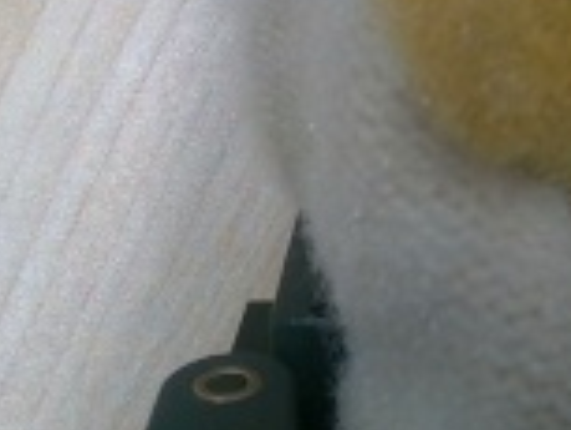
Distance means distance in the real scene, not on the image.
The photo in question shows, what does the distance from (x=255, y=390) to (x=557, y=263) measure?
32mm

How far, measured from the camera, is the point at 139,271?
0.374ft

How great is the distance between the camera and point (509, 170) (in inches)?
2.60

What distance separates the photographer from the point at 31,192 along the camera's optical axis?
0.119 metres

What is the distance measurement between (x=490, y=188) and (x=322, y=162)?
16 millimetres

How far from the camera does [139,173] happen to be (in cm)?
11.8

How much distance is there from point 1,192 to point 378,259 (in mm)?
68

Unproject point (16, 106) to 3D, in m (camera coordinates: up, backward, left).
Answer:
(0.015, -0.123, 0.038)

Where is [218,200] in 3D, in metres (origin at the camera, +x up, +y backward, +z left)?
(0.002, -0.115, 0.009)

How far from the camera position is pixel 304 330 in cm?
8.5

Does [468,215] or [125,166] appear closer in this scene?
[468,215]

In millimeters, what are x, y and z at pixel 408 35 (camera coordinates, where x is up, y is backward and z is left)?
(15, -70, -11)

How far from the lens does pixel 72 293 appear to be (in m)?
0.114

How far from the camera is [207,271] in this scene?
0.370 ft

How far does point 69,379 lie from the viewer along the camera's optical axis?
0.111 m

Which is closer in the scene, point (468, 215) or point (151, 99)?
point (468, 215)

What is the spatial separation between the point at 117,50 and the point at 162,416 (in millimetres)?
65

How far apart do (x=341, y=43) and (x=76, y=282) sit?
5.8 cm

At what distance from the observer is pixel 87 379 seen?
0.111 m

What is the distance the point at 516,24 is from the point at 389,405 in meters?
0.035
